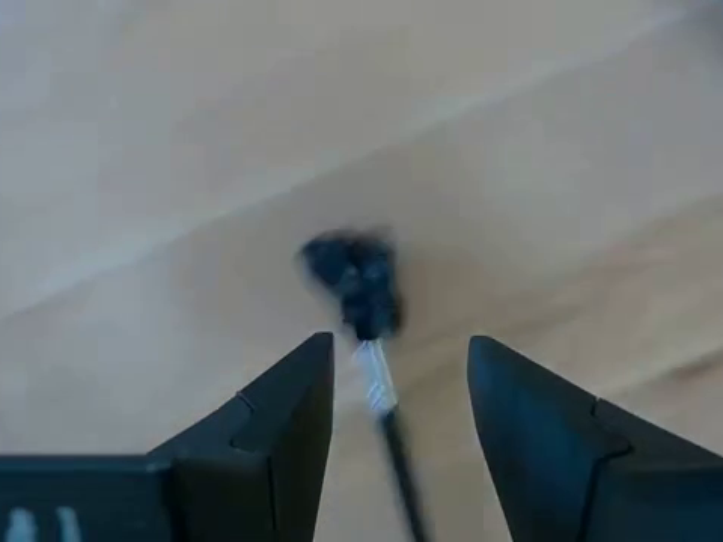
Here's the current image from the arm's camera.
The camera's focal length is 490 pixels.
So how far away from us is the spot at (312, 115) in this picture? ~4.4 inches.
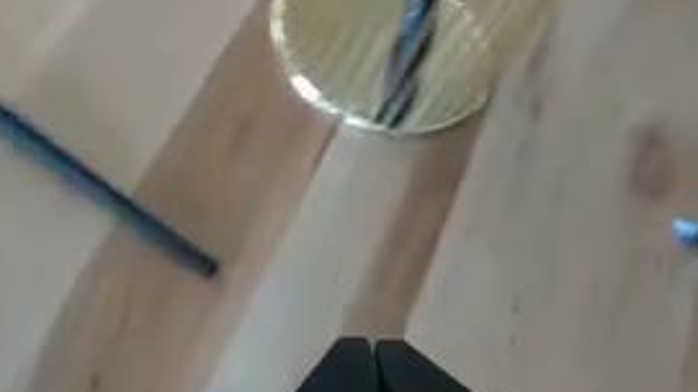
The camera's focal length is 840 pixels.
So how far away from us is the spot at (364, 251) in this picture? ~9.9 inches.
